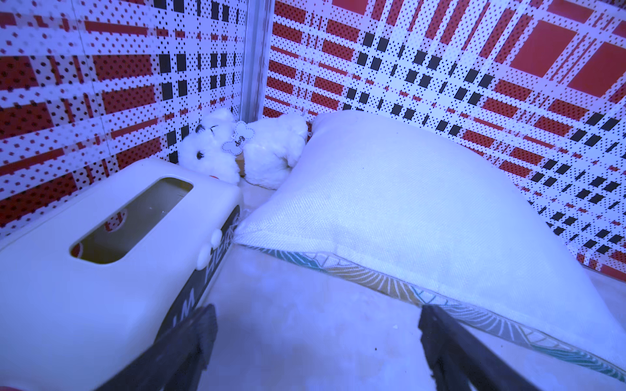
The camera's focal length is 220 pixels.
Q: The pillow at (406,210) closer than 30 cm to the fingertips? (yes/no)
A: yes
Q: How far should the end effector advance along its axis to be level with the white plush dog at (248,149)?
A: roughly 29.2 cm
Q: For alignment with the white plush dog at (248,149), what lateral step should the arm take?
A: 11.2 cm to the left
